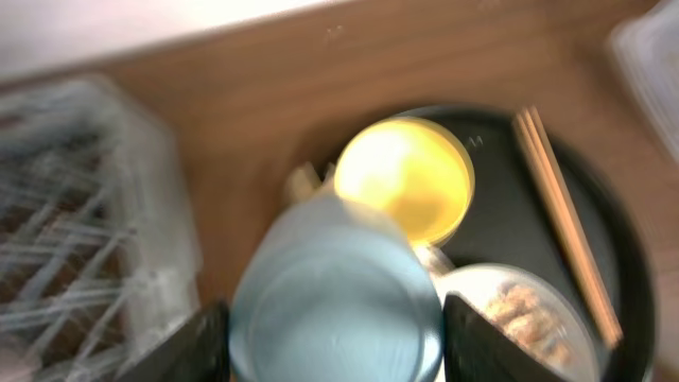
> Please identify which of the surface at (86, 181) and the surface at (272, 363) is nearest the camera.
the surface at (272, 363)
> What's the distance to the surface at (614, 347) from the camera position in mm? A rough figure will do. Don't use digits.
three hundred thirty-two millimetres
> What is the distance between the camera and the surface at (445, 189) in mm? A rough figure will do. Don't use digits.
three hundred twenty-eight millimetres
> Depth of the surface at (373, 136) from the viewer in mm? A rough figure will do. Don't use digits.
three hundred thirty millimetres
> How far apart are the surface at (268, 71) and the surface at (614, 347) in real space, point to point in mm? A rough figure will do. Don't use digits.
four hundred fifty-eight millimetres
